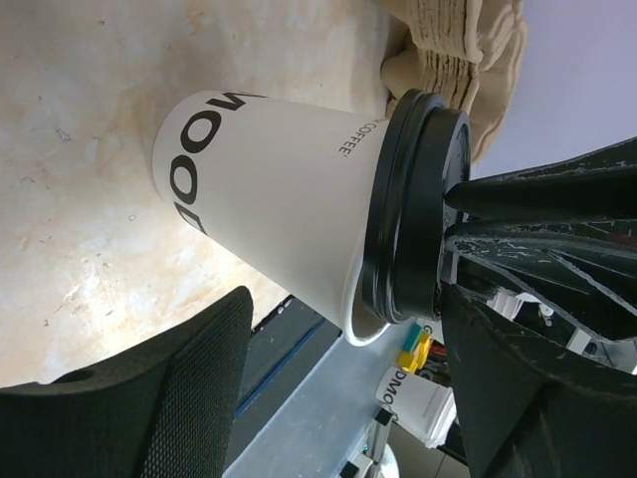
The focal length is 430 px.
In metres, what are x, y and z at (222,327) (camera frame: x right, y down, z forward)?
(-0.024, 0.022, 0.111)

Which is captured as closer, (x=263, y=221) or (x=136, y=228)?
(x=263, y=221)

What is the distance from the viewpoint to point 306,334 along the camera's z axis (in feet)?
1.290

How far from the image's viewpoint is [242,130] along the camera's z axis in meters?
0.164

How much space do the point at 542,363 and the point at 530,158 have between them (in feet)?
2.333

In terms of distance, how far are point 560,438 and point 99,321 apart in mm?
190

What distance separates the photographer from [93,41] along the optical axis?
0.149m

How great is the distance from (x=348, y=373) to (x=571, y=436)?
20.26 inches

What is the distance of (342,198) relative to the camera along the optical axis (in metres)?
0.136

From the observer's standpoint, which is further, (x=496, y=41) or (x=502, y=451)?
(x=496, y=41)

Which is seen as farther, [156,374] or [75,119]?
[75,119]

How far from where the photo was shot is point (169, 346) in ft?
0.303

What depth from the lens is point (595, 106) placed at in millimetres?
601

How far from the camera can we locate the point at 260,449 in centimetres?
40.0

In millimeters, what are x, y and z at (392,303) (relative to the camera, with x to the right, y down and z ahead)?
(25, 21, 140)

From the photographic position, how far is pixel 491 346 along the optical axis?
0.093 metres

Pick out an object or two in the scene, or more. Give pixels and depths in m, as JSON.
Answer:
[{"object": "white paper cup", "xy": [266, 189], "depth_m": 0.150}]

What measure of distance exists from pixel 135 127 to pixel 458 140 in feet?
0.410
